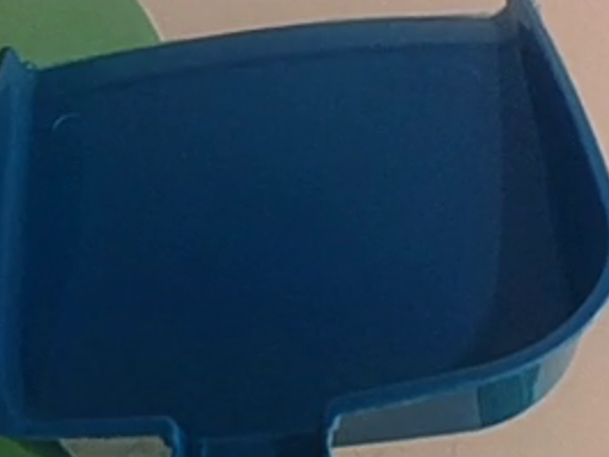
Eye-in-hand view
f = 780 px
The camera is separated from the dustpan at (x=274, y=235) by 133 mm.
The estimated depth of the surface at (x=483, y=210) from the camera is 132 mm.
Depth-wise, of the surface at (x=51, y=171) and the surface at (x=99, y=444), the nearer is the surface at (x=99, y=444).
The surface at (x=499, y=76) has a depth from the camera of 147 mm.
Measured from the camera, the surface at (x=414, y=269) is 126 mm away.
distance from the surface at (x=481, y=194) to the dustpan at (x=274, y=235) is roughly 37 mm
The 3D distance between the surface at (x=483, y=210) and the surface at (x=99, y=444) comes to 74 mm.
